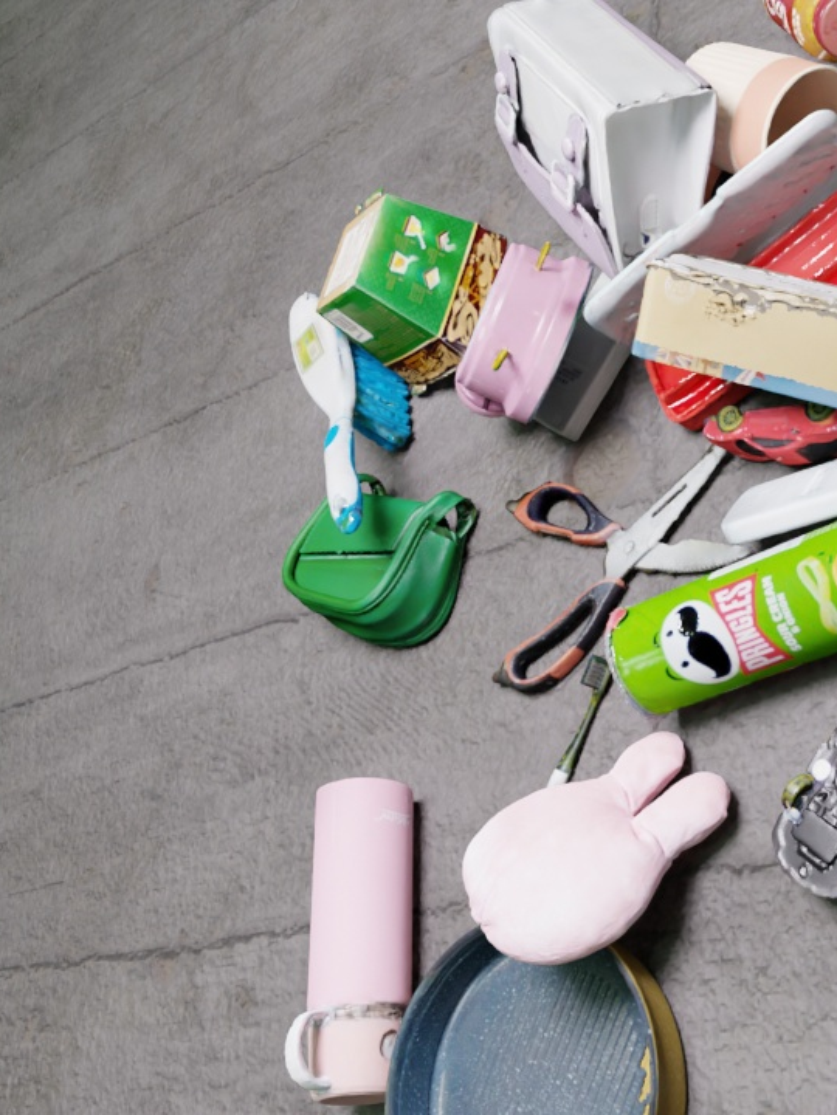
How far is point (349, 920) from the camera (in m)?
0.875
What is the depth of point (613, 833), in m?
0.785
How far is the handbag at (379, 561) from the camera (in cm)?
104.3
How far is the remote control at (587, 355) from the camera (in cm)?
100.7
